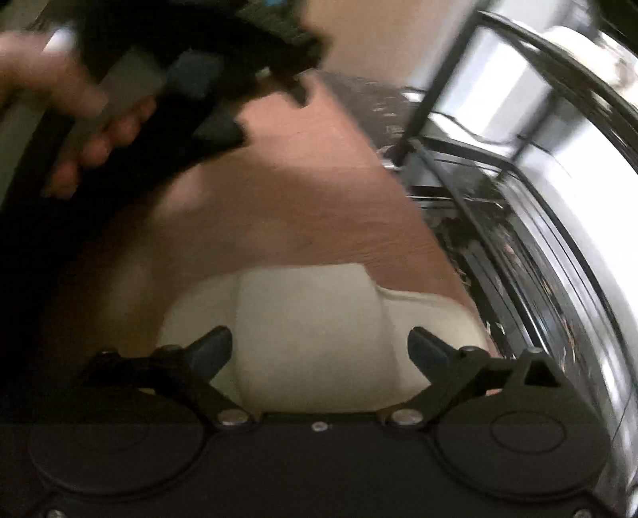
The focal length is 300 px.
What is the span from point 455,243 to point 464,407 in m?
0.29

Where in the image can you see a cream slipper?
(311, 319)

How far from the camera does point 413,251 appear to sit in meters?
0.28

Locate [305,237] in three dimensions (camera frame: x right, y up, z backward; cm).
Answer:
(-1.3, 1.9, -24.8)

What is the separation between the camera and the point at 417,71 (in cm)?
62.7

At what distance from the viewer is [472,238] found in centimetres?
33.5

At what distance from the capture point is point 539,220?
1.534ft

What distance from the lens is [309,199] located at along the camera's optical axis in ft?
0.90

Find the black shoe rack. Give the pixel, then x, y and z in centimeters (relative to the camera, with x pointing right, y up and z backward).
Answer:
(499, 223), at (26.5, 5.5, -38.5)

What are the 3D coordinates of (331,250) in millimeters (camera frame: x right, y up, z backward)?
(9, 8, -249)

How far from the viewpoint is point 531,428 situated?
0.140ft

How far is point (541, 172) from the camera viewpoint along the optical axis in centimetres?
70.9

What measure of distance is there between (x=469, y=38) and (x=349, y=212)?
0.24m

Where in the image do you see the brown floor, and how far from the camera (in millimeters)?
[302, 207], 265 millimeters

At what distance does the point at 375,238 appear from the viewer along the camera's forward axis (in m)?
0.27

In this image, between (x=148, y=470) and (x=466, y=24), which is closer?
(x=148, y=470)

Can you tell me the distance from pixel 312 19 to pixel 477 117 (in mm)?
441

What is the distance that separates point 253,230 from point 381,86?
478 mm

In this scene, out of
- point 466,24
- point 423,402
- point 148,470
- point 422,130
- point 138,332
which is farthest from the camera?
point 422,130
